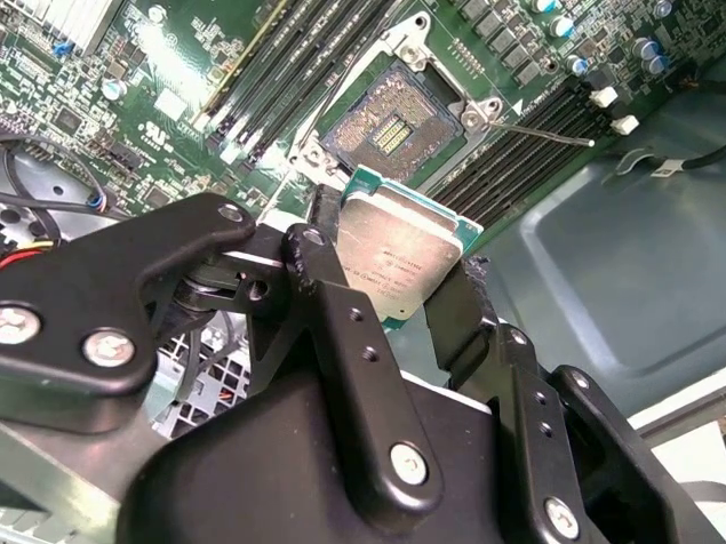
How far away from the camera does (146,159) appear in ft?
0.82

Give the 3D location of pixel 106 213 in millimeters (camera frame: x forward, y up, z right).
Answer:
(259, 34, -148)

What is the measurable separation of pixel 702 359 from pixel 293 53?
212 mm

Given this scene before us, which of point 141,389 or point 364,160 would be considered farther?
point 364,160

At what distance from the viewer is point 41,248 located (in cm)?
24.3

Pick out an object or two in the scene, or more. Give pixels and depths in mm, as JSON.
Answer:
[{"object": "motherboard", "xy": [136, 101], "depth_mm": 233}, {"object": "cpu", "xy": [398, 255], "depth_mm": 147}, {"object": "open socket", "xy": [392, 126], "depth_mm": 239}]

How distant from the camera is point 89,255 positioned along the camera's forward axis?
7.6 cm

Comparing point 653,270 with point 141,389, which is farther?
point 653,270

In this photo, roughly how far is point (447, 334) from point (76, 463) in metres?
0.10

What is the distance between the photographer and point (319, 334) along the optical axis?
0.09 meters

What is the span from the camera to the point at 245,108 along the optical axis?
232 mm

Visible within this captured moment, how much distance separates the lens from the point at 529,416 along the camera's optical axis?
0.09 meters

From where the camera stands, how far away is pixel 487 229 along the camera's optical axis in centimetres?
27.3

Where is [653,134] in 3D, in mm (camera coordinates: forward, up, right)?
(229, 71, 149)

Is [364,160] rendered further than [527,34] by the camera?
Yes

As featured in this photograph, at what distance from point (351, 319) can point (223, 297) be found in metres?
0.04

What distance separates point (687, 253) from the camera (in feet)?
0.59

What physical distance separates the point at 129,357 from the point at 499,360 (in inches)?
3.23
